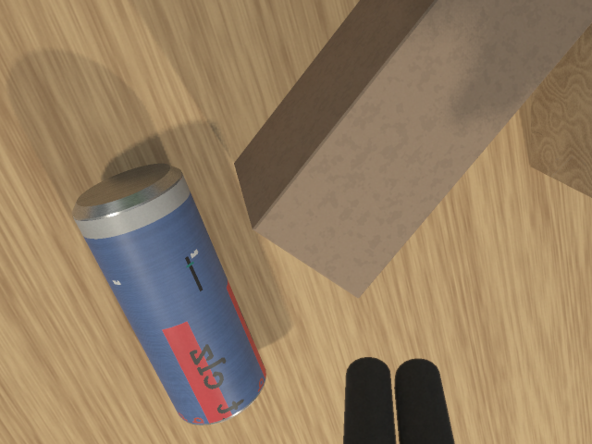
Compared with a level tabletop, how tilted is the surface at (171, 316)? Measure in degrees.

3

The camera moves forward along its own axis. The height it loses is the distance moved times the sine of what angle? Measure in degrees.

66

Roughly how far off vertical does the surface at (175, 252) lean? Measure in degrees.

62

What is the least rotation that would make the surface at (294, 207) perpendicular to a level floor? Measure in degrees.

90

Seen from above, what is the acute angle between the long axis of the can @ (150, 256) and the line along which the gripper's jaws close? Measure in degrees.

73

